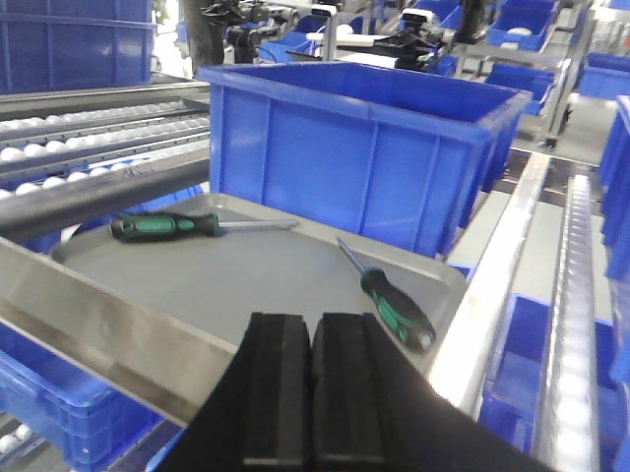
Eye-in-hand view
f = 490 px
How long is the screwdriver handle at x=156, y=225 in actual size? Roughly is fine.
0.11 metres

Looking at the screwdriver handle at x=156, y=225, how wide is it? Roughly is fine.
0.03 metres

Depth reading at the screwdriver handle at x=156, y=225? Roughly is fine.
0.51 metres

